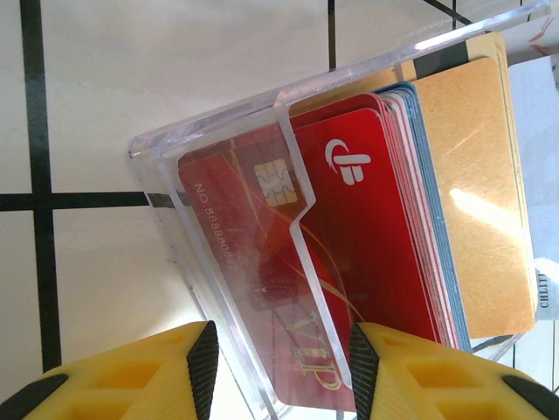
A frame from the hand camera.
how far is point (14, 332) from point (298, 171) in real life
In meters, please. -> 0.075 metres
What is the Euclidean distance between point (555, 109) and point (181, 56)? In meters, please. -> 0.114 metres
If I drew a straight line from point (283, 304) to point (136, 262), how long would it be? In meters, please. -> 0.042 metres
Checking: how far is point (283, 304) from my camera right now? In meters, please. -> 0.093 metres
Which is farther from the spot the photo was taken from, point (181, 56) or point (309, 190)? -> point (181, 56)
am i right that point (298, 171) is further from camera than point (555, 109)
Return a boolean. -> false
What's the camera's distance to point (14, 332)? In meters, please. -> 0.080 metres
